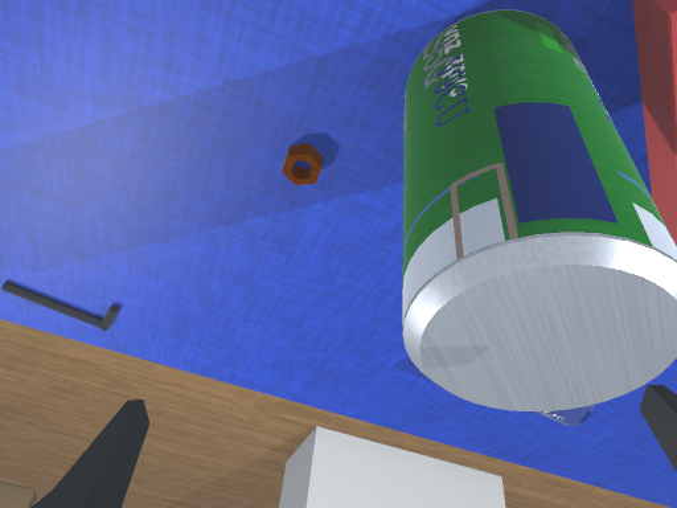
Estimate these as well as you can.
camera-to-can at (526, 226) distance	10.5cm
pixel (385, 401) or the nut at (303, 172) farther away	pixel (385, 401)
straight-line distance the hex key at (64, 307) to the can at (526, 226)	31.5cm
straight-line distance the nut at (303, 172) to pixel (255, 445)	187.6cm
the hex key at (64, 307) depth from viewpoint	33.3cm
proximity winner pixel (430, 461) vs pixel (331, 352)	pixel (331, 352)
